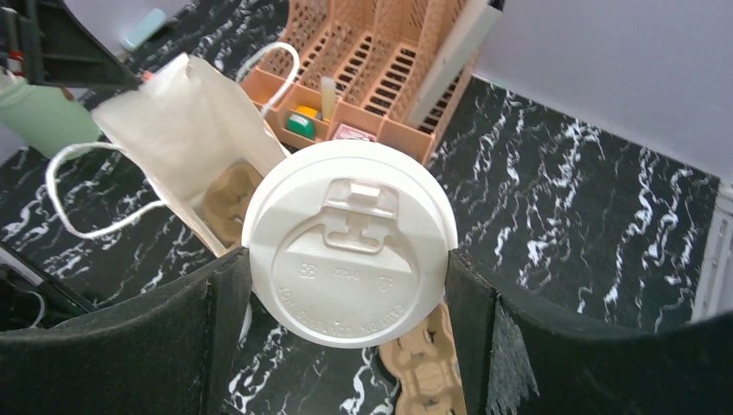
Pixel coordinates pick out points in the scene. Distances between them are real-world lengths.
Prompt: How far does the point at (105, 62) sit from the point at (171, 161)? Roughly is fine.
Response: 144 mm.

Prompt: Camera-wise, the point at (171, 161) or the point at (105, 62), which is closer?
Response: The point at (105, 62).

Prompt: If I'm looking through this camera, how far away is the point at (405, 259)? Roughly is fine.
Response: 148 mm.

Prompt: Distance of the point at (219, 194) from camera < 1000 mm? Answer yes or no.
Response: Yes.

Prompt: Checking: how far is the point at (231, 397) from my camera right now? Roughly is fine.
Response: 500 mm.

